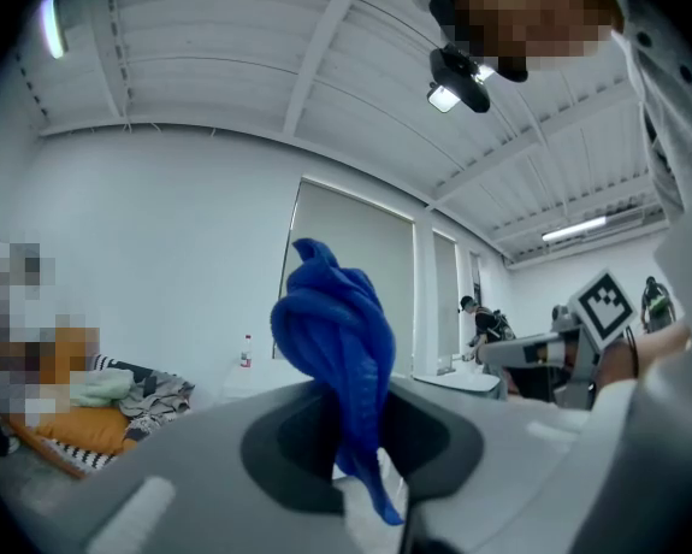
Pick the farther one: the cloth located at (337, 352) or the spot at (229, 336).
The spot at (229, 336).
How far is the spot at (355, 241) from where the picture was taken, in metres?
1.886 m.
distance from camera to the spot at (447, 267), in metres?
2.531 m.
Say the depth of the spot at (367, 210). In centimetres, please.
205.4 cm.
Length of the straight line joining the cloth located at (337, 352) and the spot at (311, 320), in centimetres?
2.1 cm.
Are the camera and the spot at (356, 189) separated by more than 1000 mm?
Yes.
